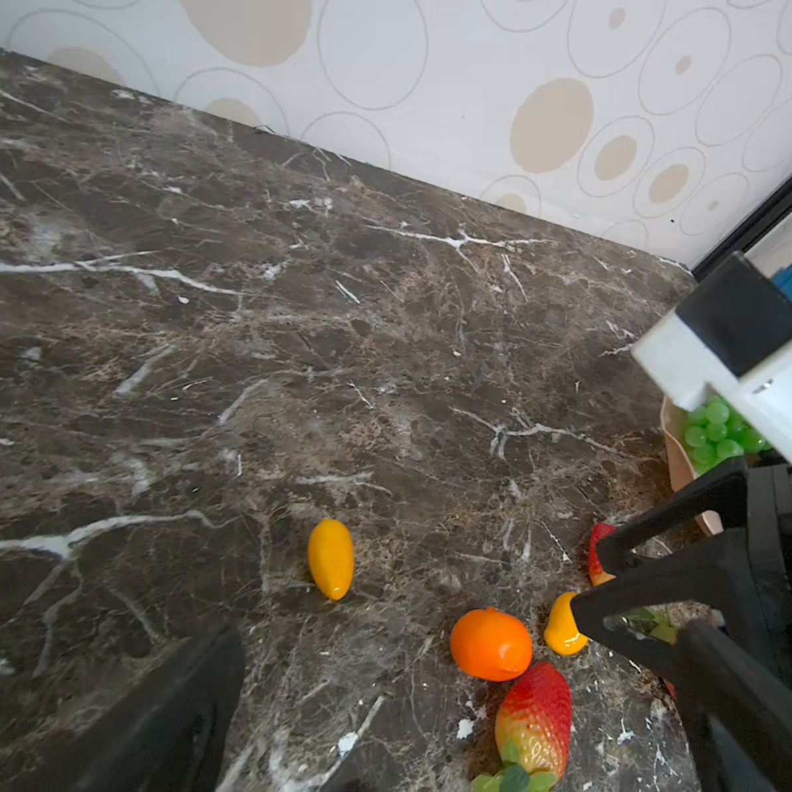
Prompt: Suppose a caption reads 'the orange @ 489,636 appears on the right side of the yellow-orange oval fruit @ 330,551'. Is the caption correct? Answer in JSON.
Response: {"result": "yes"}

Prompt: Horizontally speaking, is the orange @ 489,636 between the yellow-orange oval fruit @ 330,551 and the right edge of the image? Answer in JSON.
Response: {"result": "yes"}

